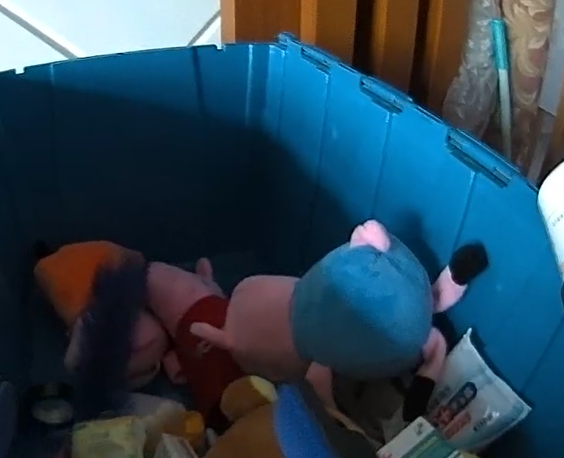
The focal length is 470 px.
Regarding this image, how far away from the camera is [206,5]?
2.448ft

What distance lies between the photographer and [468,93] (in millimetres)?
910

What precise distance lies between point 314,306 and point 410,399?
9.3cm

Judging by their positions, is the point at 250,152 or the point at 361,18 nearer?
the point at 250,152

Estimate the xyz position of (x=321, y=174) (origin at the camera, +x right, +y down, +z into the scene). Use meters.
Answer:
(0.042, -0.055, 0.486)

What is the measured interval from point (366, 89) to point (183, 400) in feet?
1.134

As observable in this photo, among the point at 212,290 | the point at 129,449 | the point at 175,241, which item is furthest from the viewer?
the point at 175,241

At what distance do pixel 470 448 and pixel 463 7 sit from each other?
0.829 metres

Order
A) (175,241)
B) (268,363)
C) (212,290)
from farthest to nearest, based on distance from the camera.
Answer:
(175,241) > (212,290) > (268,363)

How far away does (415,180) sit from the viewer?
14.00 inches

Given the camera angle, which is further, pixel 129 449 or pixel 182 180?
pixel 182 180

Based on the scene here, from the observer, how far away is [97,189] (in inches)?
21.20

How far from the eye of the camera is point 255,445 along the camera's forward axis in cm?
23.7

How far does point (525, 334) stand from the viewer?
265 mm

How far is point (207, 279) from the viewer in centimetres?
52.0

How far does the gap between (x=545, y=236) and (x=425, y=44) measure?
71.0 cm

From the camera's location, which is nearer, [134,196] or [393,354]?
[393,354]

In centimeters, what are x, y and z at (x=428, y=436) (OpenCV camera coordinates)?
(8.7, 10.9, 23.6)

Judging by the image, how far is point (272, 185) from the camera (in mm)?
591

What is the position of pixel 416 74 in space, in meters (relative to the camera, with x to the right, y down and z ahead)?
(0.283, -0.304, 0.893)

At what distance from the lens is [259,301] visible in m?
0.368

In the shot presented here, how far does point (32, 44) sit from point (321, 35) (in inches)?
18.17

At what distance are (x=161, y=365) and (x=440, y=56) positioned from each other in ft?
2.502
